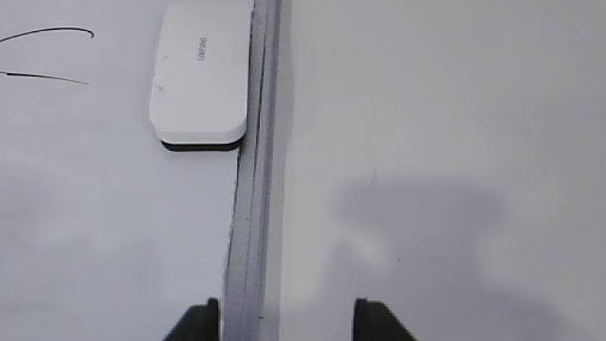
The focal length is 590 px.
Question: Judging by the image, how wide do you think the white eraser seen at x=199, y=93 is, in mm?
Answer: 60 millimeters

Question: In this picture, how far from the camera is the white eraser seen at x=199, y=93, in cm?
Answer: 37.4 centimeters

